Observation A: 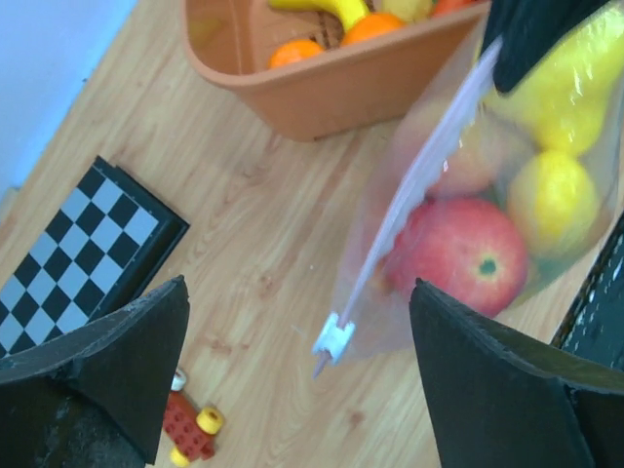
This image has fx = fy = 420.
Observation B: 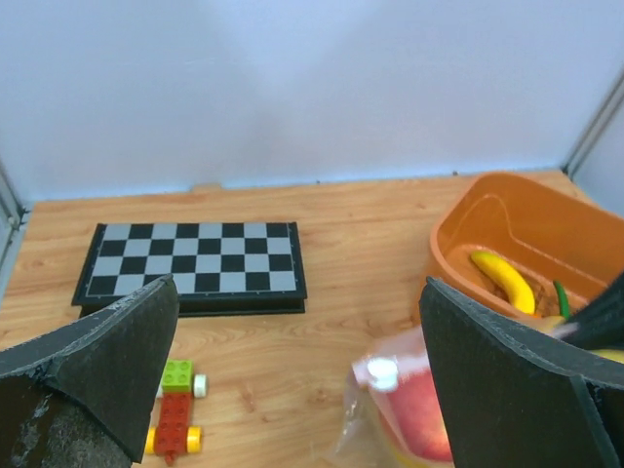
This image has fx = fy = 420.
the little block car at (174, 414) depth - 46 centimeters
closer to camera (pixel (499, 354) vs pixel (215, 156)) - pixel (499, 354)
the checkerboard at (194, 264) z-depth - 61 centimeters
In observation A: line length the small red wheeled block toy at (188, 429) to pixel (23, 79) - 53 centimeters
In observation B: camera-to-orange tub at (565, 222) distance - 64 centimeters
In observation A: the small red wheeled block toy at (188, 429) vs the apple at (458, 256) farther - the small red wheeled block toy
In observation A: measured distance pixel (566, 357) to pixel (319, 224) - 40 centimeters
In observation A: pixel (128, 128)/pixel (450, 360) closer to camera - pixel (450, 360)
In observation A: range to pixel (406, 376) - 41 centimeters
